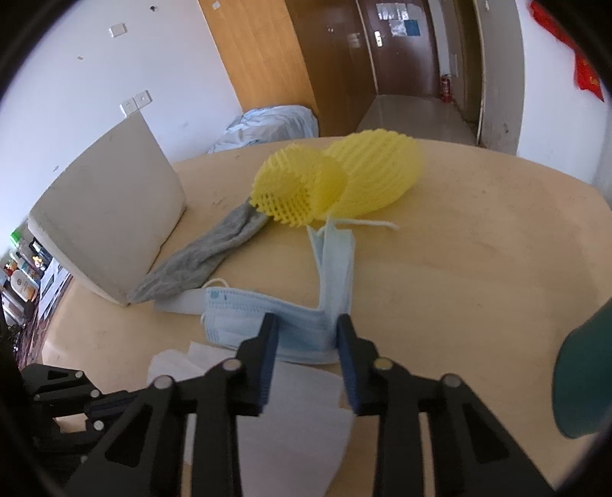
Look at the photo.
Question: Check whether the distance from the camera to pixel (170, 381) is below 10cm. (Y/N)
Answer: Y

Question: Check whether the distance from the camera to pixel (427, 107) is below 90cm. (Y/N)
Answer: N

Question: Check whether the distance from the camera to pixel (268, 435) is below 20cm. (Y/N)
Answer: Y

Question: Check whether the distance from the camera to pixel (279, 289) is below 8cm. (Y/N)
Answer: N

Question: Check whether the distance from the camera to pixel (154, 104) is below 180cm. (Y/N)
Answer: Y

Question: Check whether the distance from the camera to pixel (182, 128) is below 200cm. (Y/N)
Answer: Y

